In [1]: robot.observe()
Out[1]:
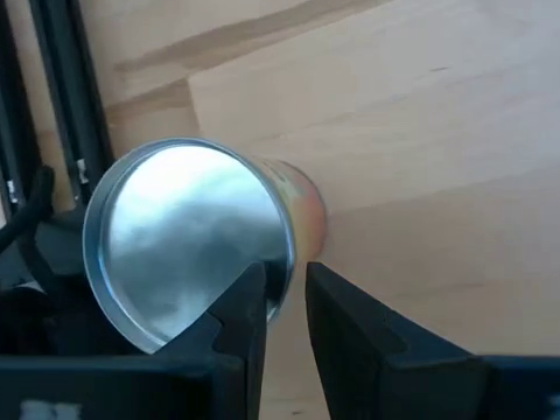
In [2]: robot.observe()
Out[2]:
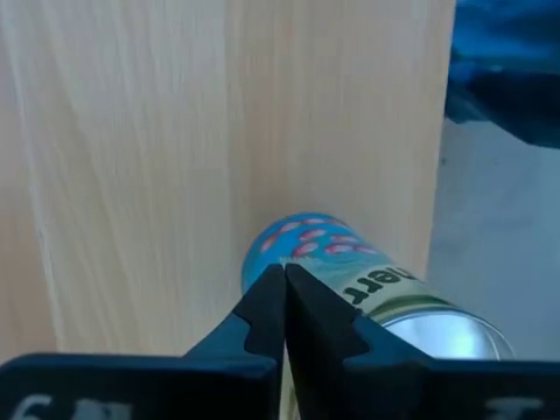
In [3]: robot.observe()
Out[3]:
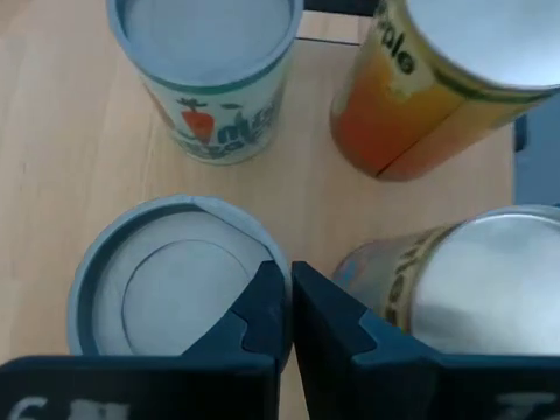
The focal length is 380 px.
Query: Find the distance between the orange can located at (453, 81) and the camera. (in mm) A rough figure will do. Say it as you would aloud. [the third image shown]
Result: One hundred nineteen millimetres
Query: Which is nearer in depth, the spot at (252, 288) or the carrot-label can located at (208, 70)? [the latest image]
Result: The spot at (252, 288)
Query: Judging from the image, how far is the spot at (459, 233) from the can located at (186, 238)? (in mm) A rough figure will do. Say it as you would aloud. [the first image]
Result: One hundred thirty-six millimetres
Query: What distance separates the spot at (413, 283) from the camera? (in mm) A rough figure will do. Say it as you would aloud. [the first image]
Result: One hundred ninety-seven millimetres
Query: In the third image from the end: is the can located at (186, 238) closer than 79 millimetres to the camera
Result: No
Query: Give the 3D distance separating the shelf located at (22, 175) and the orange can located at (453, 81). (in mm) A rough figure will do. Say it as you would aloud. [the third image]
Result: Three hundred sixty-five millimetres
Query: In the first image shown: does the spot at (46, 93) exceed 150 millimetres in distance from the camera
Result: Yes
